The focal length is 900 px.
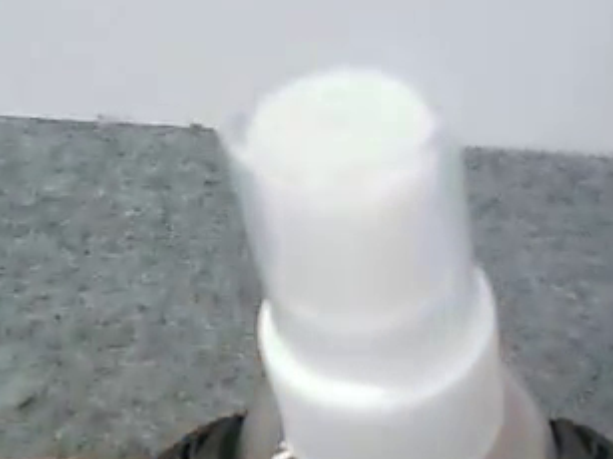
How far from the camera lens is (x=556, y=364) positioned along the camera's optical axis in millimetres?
270

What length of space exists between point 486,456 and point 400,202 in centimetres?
4.2

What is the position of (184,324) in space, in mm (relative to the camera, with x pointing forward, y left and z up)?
(296, 39, -31)

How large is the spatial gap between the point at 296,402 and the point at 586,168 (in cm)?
25.7

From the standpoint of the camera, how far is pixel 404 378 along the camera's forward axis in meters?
0.090

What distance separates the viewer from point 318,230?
7.8cm

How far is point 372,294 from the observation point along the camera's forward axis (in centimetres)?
8.2

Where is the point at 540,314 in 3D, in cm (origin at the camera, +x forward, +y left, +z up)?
(28.4, -7.5, -2.7)

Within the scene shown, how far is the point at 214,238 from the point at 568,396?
133 millimetres

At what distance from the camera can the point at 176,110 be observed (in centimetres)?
34.6

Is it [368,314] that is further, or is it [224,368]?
[224,368]

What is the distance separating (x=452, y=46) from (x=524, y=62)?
0.025 meters

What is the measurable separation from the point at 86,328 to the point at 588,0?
0.189 meters

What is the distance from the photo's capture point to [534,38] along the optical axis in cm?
29.3

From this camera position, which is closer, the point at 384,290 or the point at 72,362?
the point at 384,290

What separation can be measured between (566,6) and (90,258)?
0.177m

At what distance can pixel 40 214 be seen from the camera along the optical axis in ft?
1.088

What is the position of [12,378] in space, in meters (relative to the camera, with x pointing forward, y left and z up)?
(0.287, 0.088, -0.045)

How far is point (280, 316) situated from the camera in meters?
0.089

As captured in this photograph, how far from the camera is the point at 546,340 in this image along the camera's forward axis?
276 mm
